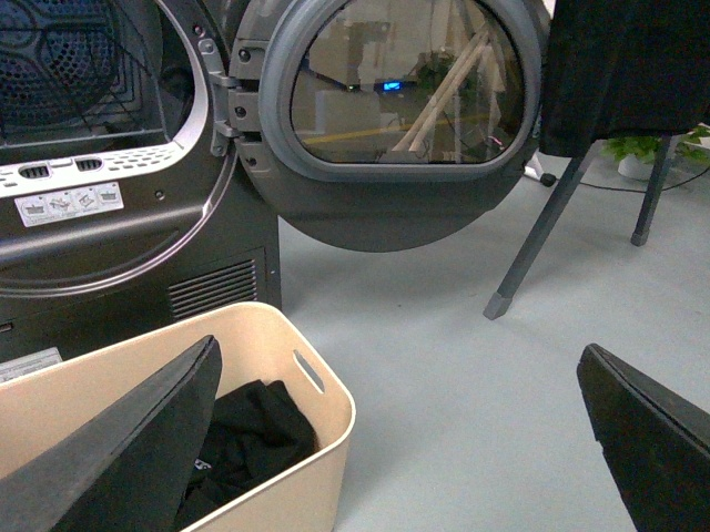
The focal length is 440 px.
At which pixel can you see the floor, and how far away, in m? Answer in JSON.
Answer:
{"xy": [444, 334], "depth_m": 0.978}

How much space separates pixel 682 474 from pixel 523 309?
1079mm

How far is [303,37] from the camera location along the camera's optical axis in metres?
0.553

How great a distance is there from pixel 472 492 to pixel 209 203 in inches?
22.68

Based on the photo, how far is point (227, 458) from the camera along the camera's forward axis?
53.3 centimetres

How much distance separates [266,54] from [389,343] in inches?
23.62

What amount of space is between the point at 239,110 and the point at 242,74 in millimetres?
49

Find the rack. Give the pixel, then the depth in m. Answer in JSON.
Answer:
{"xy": [533, 249], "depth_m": 0.967}

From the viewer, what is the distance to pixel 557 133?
74.0 cm

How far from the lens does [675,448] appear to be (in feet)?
0.241

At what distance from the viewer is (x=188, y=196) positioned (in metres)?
0.667

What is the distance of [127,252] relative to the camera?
65.0 cm

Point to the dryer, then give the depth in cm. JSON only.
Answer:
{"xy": [112, 166], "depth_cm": 62.4}

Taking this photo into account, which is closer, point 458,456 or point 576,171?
point 458,456

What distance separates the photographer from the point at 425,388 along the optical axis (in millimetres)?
820

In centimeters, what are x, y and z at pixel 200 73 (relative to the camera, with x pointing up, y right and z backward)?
(27.1, -21.0, -59.8)

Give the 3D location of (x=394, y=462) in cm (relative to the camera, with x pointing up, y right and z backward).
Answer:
(-28.5, 6.0, -66.1)

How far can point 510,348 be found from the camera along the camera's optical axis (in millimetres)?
949

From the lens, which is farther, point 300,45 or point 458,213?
point 458,213

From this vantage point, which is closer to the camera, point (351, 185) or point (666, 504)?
point (666, 504)
